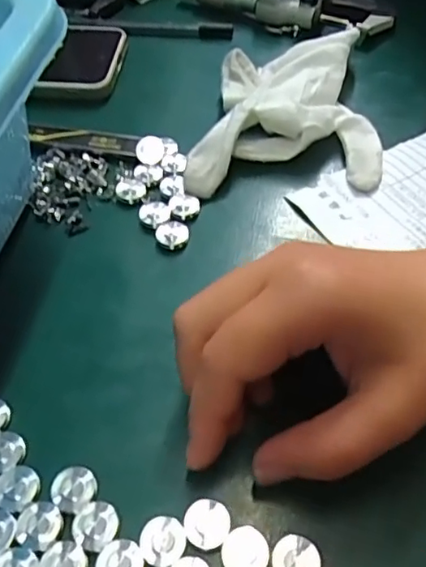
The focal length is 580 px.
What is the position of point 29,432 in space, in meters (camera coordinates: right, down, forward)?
(-0.070, 0.057, 0.223)

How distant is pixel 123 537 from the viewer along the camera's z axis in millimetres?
197

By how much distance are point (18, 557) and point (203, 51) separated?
0.332 meters

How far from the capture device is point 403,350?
184 millimetres

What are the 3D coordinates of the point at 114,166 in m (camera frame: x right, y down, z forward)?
(-0.054, -0.065, 0.317)

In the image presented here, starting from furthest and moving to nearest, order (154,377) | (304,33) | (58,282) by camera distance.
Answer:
1. (304,33)
2. (58,282)
3. (154,377)

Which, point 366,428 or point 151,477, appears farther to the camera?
point 151,477

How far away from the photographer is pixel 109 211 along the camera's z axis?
0.299 m

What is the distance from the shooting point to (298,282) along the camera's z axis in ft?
0.597

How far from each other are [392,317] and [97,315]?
133 millimetres

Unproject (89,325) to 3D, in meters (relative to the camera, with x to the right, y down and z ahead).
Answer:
(-0.054, 0.018, 0.257)

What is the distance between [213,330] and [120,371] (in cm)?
6.0

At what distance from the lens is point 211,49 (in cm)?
40.1

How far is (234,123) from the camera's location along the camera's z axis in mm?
303

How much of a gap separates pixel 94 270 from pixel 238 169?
3.77 inches

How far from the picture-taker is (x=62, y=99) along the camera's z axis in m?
0.357

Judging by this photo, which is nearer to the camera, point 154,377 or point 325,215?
point 154,377

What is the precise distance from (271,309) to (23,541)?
113mm

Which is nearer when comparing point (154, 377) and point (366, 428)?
point (366, 428)

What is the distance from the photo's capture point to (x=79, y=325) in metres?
0.257

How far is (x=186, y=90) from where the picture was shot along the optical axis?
37.6 centimetres

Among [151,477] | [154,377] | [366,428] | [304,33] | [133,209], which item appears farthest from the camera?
[304,33]

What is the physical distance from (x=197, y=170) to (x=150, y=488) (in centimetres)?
16.0
